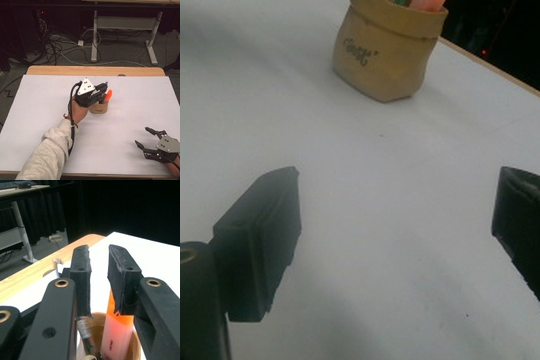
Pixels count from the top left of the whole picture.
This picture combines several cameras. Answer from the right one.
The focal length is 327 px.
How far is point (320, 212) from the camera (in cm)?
16.8
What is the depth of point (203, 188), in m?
0.159
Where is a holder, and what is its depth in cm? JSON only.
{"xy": [389, 52], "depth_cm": 25.1}
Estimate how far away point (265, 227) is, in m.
0.073
